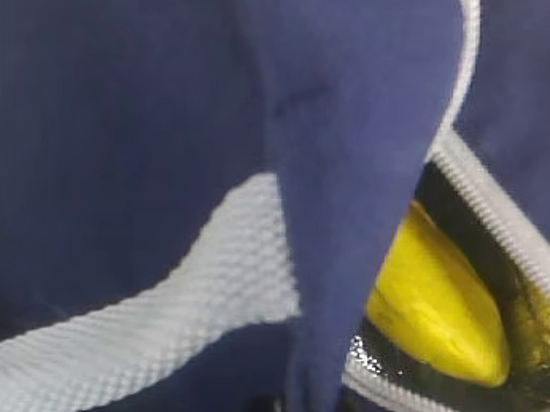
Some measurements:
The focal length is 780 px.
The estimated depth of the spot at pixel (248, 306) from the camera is 0.104 m.
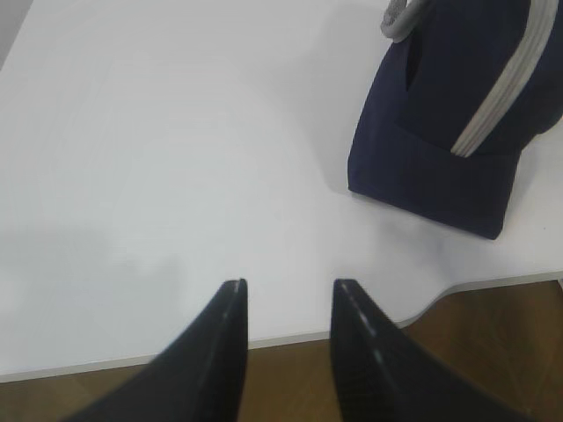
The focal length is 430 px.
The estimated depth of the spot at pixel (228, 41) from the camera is 0.567 m.
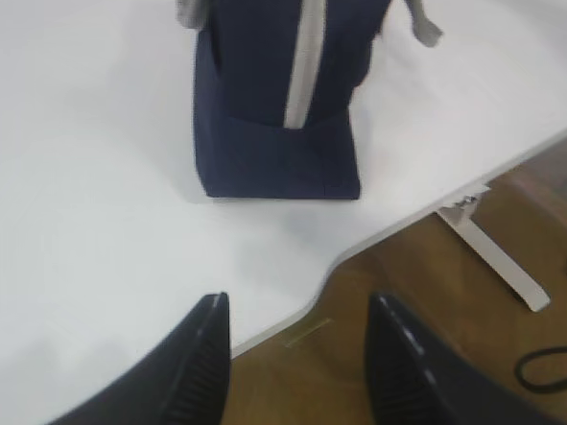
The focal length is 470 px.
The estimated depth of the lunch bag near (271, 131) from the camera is 0.327 m.
